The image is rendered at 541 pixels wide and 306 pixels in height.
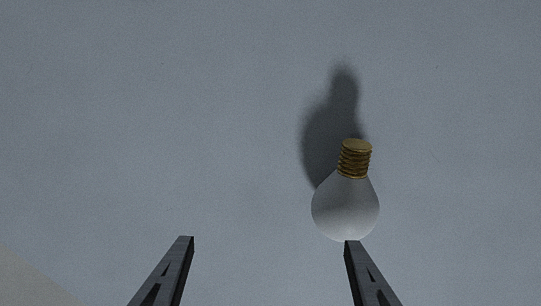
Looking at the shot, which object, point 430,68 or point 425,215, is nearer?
point 430,68

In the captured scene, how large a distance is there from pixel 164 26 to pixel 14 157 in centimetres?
9.6

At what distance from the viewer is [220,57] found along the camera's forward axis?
0.212 meters

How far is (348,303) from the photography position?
0.267 m

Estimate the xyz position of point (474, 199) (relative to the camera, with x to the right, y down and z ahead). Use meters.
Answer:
(0.102, 0.023, 0.243)

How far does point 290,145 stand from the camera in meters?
0.229

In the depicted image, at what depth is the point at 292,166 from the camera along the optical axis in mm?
234

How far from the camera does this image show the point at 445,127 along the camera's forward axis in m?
0.228

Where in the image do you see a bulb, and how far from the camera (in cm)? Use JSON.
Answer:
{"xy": [347, 196], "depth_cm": 21.1}

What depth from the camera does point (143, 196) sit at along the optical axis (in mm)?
238

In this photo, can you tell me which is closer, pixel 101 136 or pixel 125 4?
pixel 125 4

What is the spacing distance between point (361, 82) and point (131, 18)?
103 mm

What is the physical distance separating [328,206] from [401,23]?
0.085m

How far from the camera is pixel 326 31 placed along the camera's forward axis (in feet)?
0.687

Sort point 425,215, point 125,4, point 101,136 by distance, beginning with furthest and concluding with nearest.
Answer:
point 425,215
point 101,136
point 125,4

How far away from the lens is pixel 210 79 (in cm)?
21.6

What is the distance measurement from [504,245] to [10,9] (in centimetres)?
26.0

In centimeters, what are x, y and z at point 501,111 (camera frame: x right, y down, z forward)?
(10.7, -1.9, 22.5)
